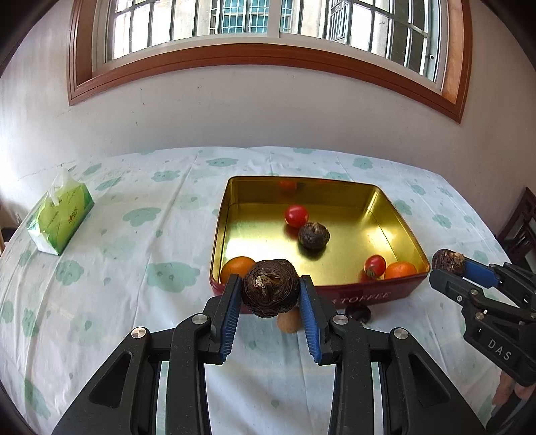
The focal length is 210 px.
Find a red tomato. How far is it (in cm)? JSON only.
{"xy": [296, 216], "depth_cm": 27.0}
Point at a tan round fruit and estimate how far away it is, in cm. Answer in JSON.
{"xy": [289, 322], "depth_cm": 16.5}
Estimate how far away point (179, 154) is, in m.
0.439
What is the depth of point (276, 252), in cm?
25.2
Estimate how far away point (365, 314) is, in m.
0.174
